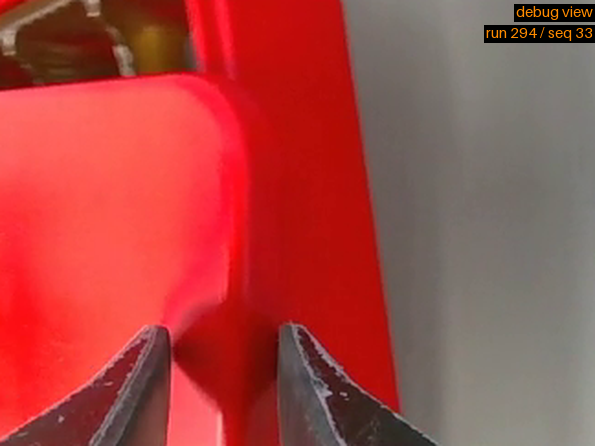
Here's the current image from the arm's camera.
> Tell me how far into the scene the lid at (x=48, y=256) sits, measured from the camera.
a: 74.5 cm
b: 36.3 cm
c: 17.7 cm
c
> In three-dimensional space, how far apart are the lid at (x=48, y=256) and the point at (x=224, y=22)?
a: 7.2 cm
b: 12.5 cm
a
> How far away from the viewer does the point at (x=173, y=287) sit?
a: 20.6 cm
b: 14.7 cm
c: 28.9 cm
b
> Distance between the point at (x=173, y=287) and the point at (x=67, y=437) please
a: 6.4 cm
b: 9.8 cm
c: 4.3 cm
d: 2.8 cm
a
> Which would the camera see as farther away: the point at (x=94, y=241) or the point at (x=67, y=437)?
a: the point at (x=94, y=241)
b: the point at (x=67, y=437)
a
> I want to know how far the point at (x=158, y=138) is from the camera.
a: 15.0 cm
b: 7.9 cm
a
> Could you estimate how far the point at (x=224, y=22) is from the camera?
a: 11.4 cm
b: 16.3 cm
b
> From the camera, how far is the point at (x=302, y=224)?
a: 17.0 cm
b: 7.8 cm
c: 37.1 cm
a
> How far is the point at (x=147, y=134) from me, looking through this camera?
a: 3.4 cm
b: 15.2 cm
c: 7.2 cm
b
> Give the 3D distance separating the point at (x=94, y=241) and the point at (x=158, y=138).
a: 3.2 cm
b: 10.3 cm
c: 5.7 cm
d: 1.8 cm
a
